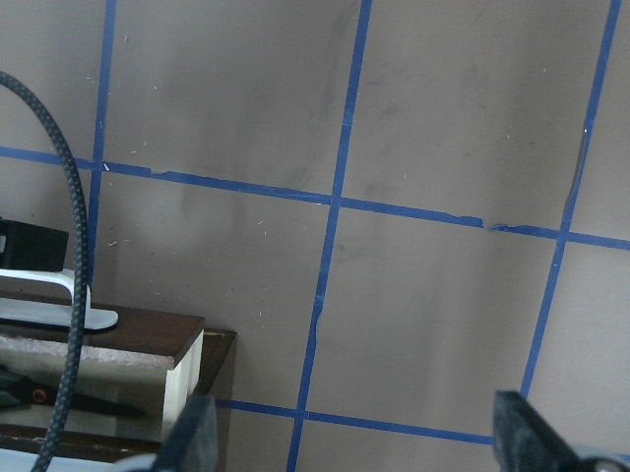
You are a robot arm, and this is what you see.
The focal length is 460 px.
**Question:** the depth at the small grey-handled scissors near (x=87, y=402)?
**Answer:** 34.8 cm

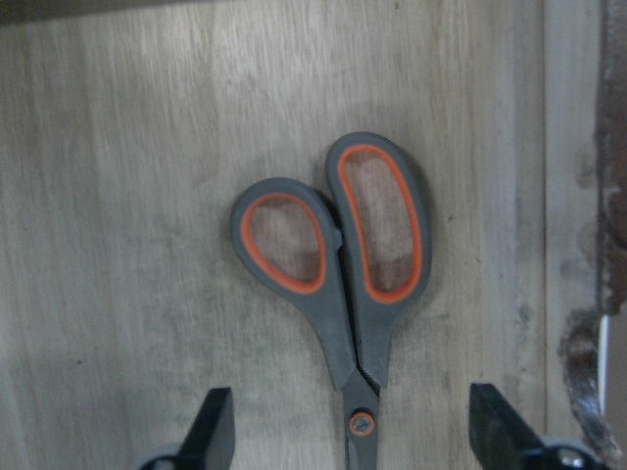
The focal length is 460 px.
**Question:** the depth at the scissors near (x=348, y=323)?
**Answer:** 18.6 cm

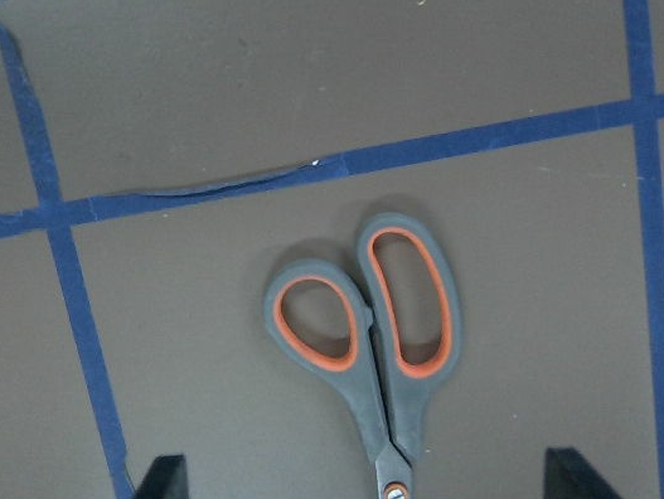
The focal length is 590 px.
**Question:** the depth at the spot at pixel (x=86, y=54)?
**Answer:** 22.2 cm

